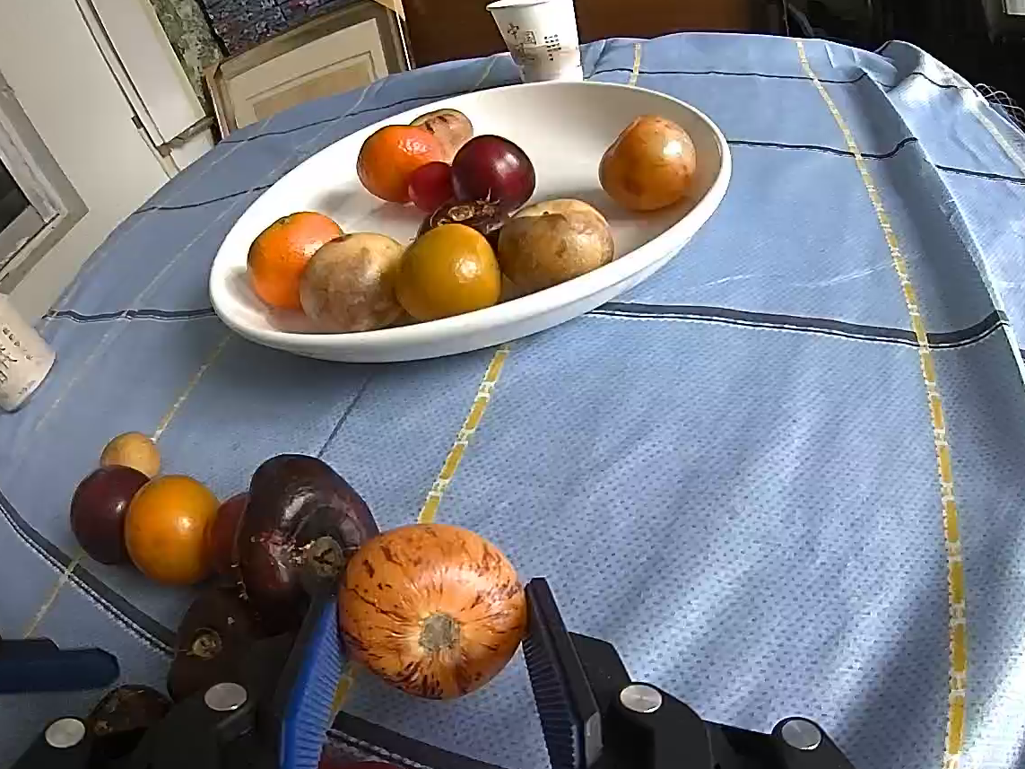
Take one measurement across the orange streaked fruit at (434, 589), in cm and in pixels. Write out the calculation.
Physical size: about 3.7 cm
Endpoints: (424, 697), (441, 524)
Size in pixels = sqrt((441 - 424)^2 + (697 - 524)^2) = 174 px
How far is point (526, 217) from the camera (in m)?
0.178
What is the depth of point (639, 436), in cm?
16.0
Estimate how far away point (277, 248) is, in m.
0.221
